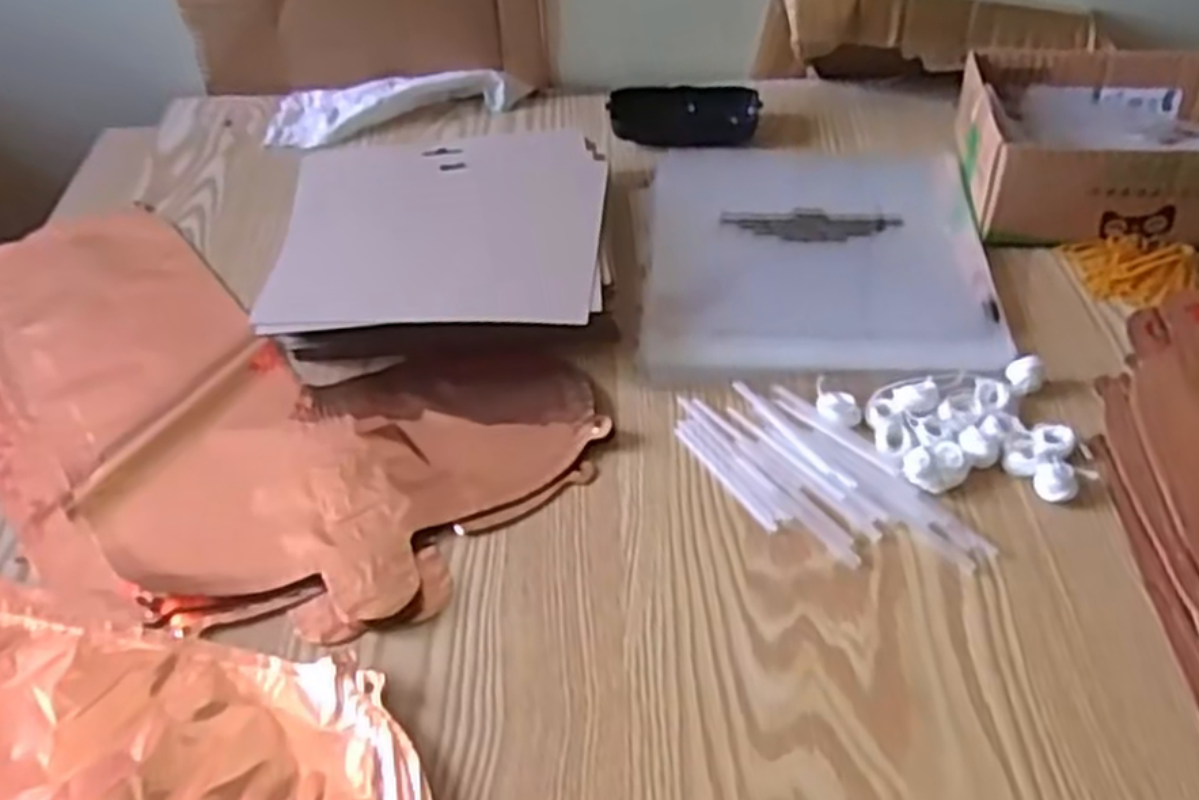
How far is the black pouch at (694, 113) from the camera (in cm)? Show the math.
Edge pixels: (606, 108), (762, 108)
Real span ≈ 11.5 cm
Span in the image = 762 - 606 = 156 px
Focal length ≈ 990 px
Distance from the camera = focal length * real span / span in the image = 990 * 11.5 / 156 = 73.0 cm
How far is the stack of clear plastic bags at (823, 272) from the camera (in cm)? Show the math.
Edge pixels: (639, 322), (1007, 322)
Real span ≈ 23.3 cm
Span in the image = 1007 - 639 = 368 px
Distance from the camera = focal length * real span / span in the image = 990 * 23.3 / 368 = 62.7 cm
